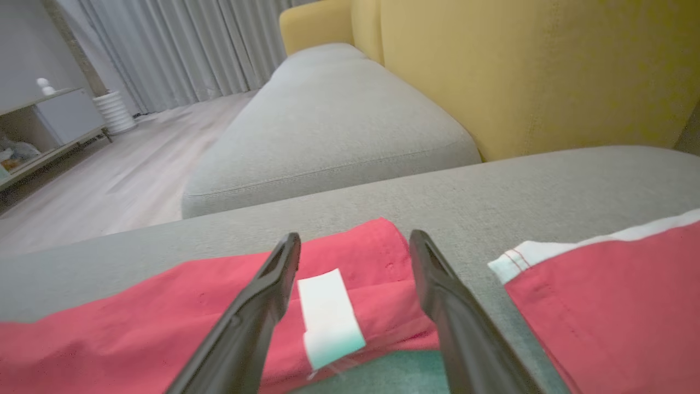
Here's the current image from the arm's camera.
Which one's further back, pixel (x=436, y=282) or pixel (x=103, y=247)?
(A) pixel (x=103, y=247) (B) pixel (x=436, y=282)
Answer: (A) pixel (x=103, y=247)
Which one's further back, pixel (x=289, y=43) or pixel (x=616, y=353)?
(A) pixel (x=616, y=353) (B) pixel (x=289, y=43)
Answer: (B) pixel (x=289, y=43)
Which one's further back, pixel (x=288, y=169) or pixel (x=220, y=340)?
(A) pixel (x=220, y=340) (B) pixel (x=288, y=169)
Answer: (B) pixel (x=288, y=169)
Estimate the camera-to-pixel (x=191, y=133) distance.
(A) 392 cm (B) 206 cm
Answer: (B) 206 cm
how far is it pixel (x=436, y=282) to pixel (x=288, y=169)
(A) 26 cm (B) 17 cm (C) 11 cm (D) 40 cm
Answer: (D) 40 cm
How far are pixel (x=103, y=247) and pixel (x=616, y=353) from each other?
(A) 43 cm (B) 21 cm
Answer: (A) 43 cm
